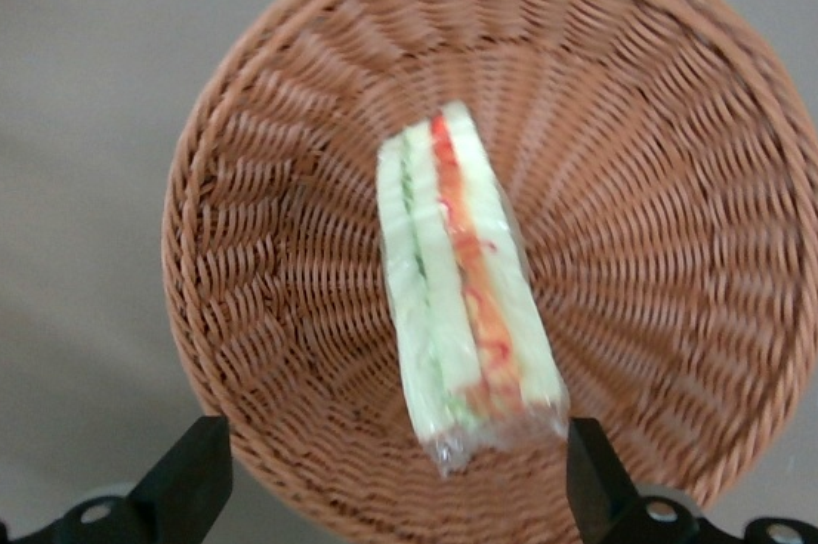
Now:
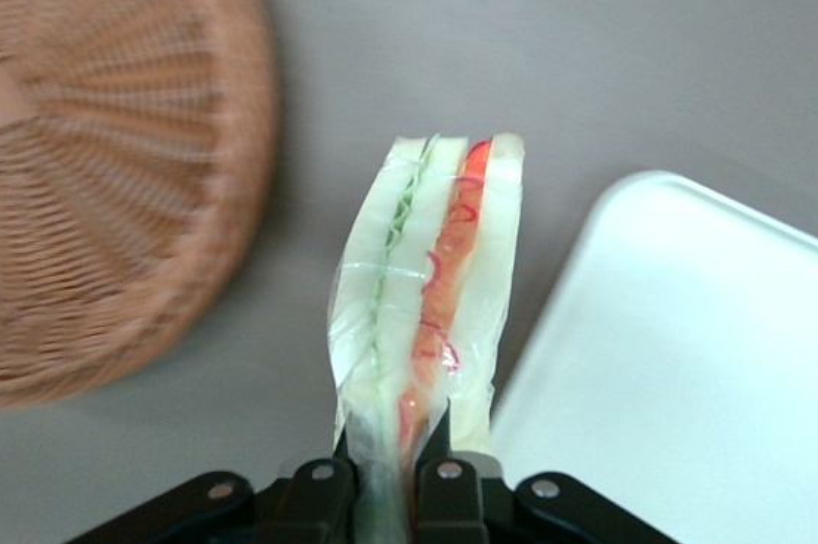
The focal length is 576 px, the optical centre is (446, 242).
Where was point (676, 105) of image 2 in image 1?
out of view
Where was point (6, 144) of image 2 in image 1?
hidden
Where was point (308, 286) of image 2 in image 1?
hidden
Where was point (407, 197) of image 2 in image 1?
moved
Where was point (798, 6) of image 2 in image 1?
out of view
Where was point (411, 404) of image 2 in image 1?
moved
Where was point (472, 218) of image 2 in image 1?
moved
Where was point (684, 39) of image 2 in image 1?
out of view
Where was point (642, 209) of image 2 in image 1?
out of view
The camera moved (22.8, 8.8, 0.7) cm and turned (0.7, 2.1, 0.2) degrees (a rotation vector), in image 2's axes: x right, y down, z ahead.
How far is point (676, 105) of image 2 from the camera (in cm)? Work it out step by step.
Match in image 1: out of view, so can't triangulate
Depth by eye ≈ 28.9 cm
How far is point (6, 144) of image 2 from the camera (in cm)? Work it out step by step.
Match in image 1: hidden, so can't triangulate
Depth by eye ≈ 28.7 cm
